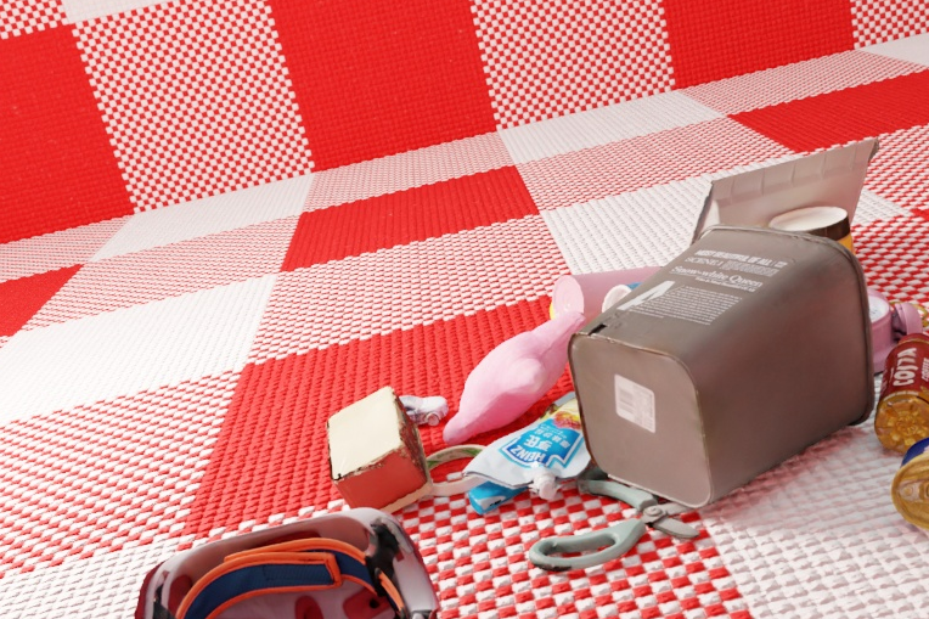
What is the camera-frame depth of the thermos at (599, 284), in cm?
140.7
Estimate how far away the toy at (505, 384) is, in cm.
123.5
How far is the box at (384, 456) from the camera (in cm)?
114.5
